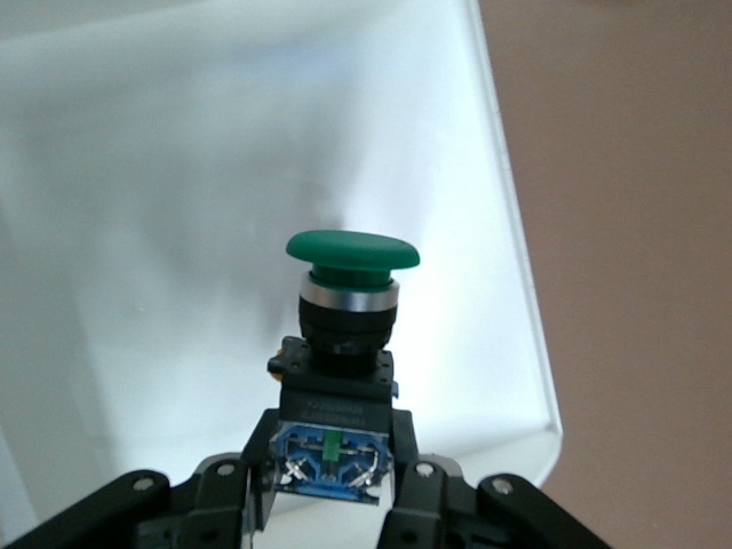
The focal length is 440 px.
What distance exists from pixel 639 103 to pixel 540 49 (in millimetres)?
72

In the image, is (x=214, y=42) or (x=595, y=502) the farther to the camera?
(x=595, y=502)

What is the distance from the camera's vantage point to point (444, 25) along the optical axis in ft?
0.73

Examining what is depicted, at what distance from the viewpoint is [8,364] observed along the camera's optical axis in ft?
0.68

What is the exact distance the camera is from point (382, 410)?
0.12m

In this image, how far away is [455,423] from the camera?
24.5cm

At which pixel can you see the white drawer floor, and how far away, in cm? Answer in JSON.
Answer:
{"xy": [172, 172], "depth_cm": 20.9}

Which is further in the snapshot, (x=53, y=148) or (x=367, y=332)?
(x=53, y=148)

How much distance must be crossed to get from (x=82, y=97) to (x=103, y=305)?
0.317 feet

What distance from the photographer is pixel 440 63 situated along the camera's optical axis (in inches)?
8.81

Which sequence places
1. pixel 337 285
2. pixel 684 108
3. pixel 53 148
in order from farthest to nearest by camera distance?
pixel 684 108 → pixel 53 148 → pixel 337 285

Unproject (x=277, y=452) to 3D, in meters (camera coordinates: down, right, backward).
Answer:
(0.053, -0.027, -0.132)

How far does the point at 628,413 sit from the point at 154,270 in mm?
292

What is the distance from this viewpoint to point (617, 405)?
277mm

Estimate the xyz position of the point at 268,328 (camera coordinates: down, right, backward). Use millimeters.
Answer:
(27, -51, -224)

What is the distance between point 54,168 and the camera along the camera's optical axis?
0.20 metres

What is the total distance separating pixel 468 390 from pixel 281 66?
19.3 centimetres

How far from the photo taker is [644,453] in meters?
0.29
